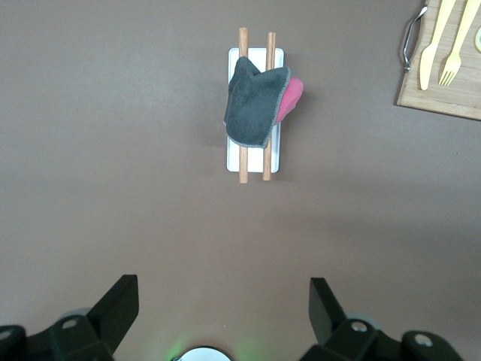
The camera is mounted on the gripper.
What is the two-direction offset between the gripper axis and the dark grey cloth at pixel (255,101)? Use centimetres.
right 3.0 cm; up 16.3 cm
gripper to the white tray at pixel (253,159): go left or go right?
right
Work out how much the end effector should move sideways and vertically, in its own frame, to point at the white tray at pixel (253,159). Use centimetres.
right 3.1 cm; up 7.4 cm
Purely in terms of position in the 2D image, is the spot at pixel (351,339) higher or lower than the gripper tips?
lower
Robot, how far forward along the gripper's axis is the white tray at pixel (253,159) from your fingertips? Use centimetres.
about 42.6 cm
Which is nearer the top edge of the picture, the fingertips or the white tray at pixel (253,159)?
the white tray at pixel (253,159)
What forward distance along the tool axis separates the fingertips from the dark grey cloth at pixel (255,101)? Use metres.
about 0.303 m
